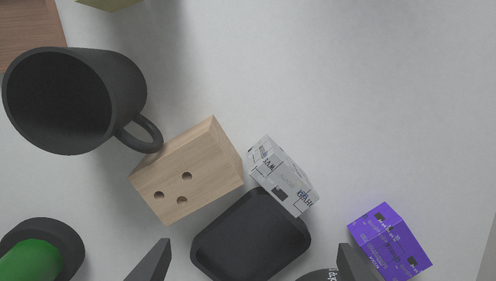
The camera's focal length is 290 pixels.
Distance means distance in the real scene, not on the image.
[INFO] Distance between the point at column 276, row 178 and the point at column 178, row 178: 4 inches
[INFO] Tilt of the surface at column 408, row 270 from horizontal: 0°
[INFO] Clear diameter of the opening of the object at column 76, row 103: 3 inches
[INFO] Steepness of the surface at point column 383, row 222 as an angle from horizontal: 90°
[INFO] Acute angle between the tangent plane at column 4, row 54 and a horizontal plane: 0°
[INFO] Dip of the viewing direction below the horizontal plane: 72°
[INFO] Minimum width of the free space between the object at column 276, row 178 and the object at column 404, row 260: 4 inches
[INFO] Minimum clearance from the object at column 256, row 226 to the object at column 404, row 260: 2 inches
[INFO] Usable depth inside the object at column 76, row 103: 3 inches
